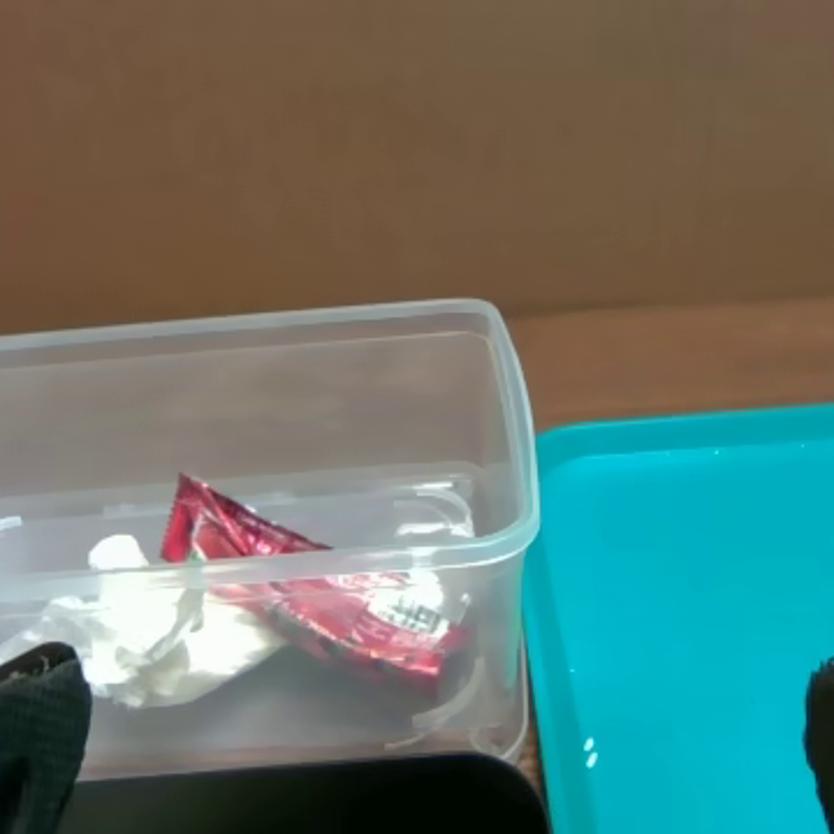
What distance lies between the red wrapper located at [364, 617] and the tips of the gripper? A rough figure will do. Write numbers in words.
fifteen centimetres

